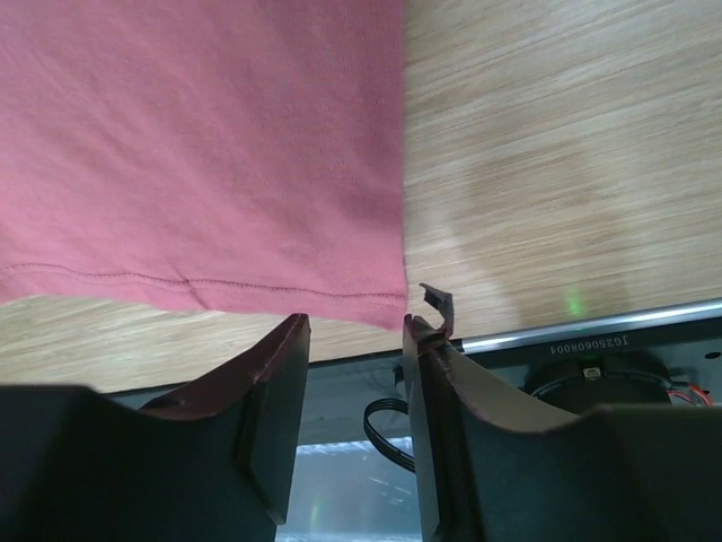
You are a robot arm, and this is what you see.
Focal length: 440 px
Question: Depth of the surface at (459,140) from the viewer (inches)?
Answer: 5.3 in

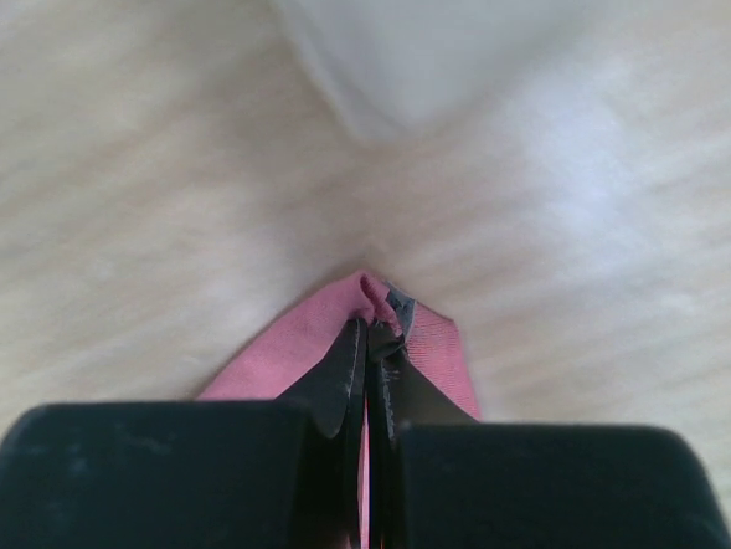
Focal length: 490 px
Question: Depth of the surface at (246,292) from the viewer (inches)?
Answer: 6.1 in

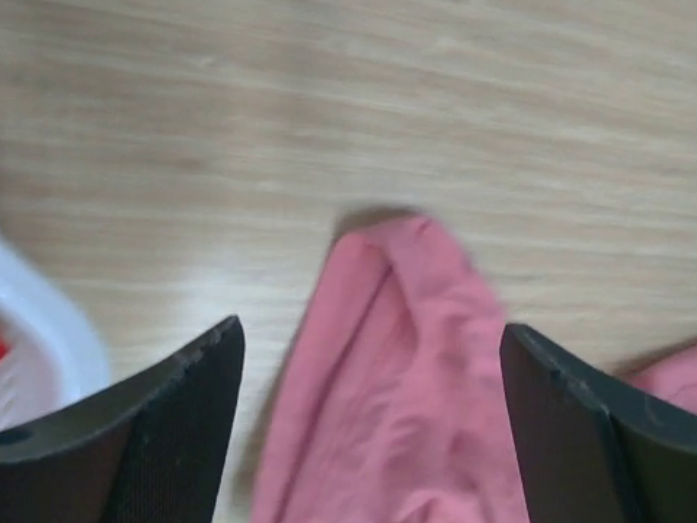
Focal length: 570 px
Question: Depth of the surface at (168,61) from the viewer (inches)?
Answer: 9.8 in

